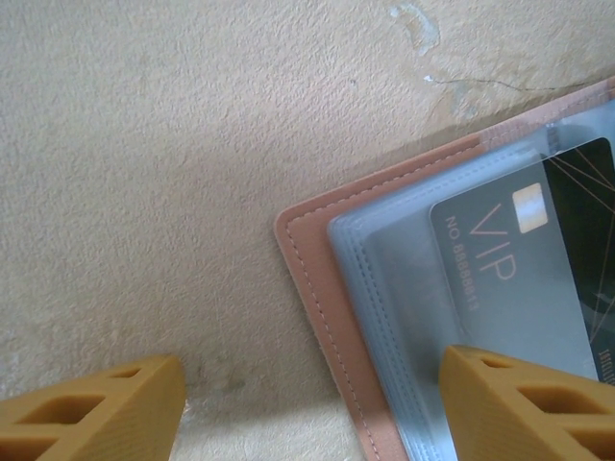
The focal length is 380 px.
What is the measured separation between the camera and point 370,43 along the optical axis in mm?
94

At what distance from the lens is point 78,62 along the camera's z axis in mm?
82

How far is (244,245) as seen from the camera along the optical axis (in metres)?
0.094

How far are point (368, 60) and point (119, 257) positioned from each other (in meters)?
0.078

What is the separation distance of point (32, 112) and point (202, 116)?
36mm

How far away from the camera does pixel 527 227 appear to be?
97mm

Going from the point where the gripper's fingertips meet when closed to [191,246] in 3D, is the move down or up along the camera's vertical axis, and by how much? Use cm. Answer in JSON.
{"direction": "up", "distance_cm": 3.0}

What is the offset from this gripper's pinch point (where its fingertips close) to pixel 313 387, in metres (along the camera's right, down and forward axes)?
(0.002, 0.009, 0.008)

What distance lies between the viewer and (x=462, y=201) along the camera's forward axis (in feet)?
0.303

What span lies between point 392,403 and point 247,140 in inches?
3.12

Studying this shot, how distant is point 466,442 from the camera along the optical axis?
7.9cm

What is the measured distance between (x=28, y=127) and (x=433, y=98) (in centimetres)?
9.7

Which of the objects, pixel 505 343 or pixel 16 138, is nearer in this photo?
pixel 16 138

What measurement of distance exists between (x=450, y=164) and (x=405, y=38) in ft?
0.114

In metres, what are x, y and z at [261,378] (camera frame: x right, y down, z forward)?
(-0.011, 0.040, 0.099)

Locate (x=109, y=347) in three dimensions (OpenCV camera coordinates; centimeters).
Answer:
(-4.7, 2.9, 9.0)

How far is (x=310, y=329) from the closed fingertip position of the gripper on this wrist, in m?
0.010

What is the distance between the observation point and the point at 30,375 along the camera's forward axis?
8.8 centimetres

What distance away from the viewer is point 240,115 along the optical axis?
0.294 feet

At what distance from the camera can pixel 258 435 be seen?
101mm

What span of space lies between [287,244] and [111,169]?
1.76 inches

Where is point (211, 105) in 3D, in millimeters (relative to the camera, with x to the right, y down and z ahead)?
(-22, -29, 88)

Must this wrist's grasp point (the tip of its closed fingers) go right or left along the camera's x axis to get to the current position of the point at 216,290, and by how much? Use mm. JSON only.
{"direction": "left", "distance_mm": 23}
